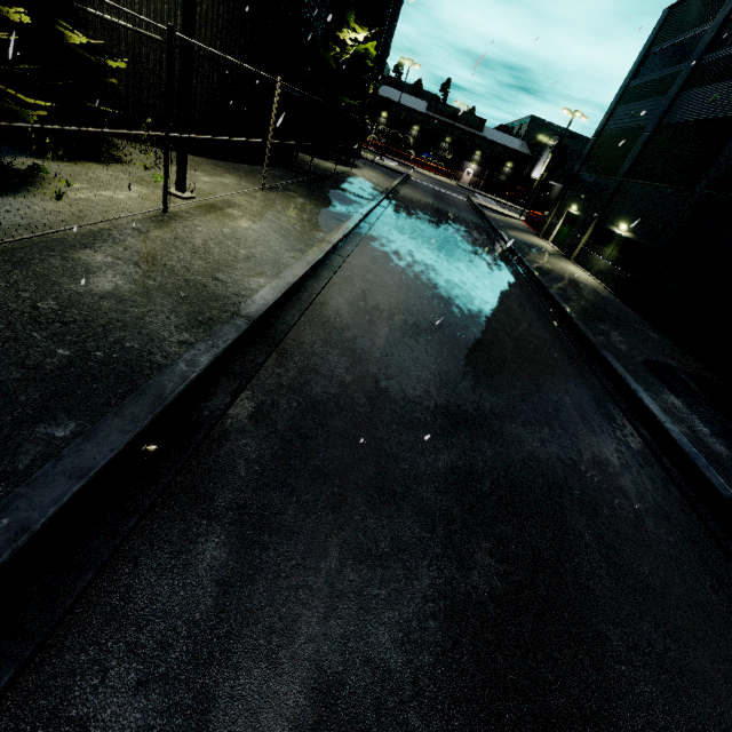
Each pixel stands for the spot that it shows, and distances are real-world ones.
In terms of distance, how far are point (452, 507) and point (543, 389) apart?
417cm

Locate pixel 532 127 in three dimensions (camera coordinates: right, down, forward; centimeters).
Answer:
(3592, -5147, 7900)

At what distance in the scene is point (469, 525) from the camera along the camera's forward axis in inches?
150

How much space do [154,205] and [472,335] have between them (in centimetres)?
757

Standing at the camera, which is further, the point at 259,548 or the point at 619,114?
the point at 619,114

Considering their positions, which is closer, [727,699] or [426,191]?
[727,699]

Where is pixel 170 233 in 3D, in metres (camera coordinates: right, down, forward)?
(-3.88, -2.63, 7.28)

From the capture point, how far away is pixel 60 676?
2035 millimetres

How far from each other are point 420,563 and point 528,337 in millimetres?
7431

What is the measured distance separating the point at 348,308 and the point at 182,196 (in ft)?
17.5

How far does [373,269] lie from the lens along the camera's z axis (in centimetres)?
972

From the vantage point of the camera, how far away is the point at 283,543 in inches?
119

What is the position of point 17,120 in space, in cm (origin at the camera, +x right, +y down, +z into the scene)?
(-576, -406, 605)

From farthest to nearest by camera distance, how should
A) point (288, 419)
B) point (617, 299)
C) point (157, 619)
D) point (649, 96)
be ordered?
point (649, 96) > point (617, 299) > point (288, 419) > point (157, 619)

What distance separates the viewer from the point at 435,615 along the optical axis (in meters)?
2.96

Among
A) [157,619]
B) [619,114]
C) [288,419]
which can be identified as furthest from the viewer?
[619,114]

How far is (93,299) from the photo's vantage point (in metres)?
5.06

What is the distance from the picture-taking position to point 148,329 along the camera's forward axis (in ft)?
16.5

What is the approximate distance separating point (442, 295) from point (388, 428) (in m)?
6.04

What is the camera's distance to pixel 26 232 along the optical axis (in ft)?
17.8

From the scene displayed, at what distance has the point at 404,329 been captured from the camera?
7.24m

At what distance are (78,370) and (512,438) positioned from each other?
18.4 ft
